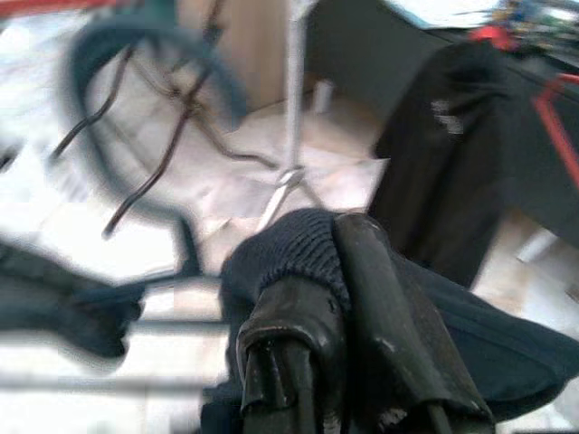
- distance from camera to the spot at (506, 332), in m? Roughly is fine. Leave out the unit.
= 0.16
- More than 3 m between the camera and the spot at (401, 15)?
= Nope.
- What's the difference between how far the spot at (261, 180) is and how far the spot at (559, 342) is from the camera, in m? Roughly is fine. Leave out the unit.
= 1.14
